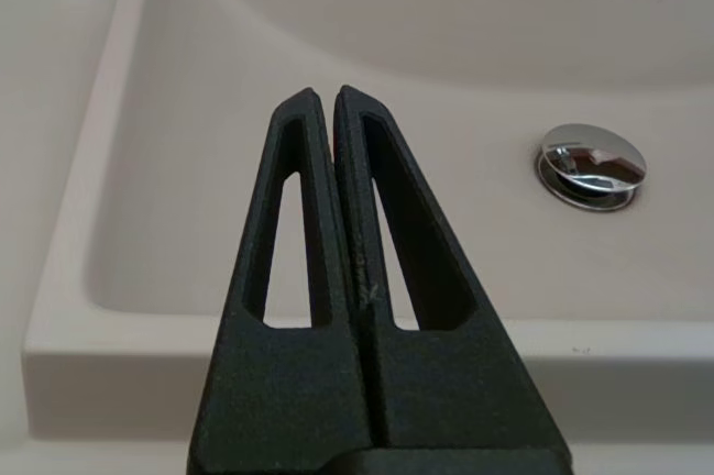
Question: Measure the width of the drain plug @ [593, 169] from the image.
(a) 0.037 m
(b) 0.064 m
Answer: (b)

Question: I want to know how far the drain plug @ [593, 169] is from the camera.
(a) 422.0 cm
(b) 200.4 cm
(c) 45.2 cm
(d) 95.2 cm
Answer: (c)

